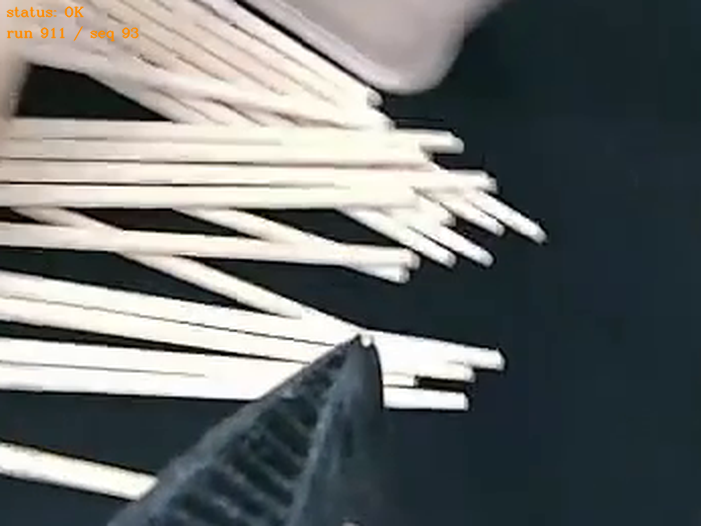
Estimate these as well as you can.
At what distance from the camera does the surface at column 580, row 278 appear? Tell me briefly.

Estimated at 29.4 centimeters.

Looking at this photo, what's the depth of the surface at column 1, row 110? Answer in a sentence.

The depth is 22.2 centimeters.

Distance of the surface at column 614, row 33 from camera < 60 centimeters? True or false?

True

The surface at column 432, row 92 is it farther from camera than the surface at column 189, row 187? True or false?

True

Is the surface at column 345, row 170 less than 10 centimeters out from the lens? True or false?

False

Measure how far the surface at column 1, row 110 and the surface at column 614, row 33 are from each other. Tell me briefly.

~20.7 centimeters

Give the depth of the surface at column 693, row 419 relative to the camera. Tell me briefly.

About 29.6 centimeters.

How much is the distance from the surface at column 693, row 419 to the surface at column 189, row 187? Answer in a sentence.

I'd say 17.7 centimeters.

